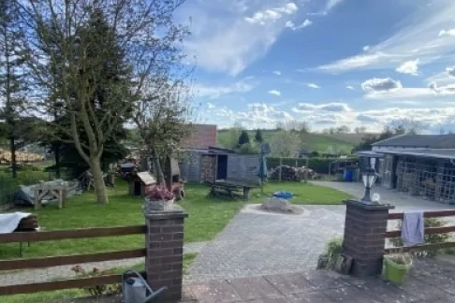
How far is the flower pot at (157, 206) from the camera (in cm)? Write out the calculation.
Opposite edges: (143, 206), (174, 202)
Physical size ≈ 32.0 cm
Size in pixels = √((174 - 143)² + (206 - 202)²) = 31 px
Focal length ≈ 310 px
Depth = focal length × physical size / size in pixels = 310 × 32.0 / 31 = 320.0 cm
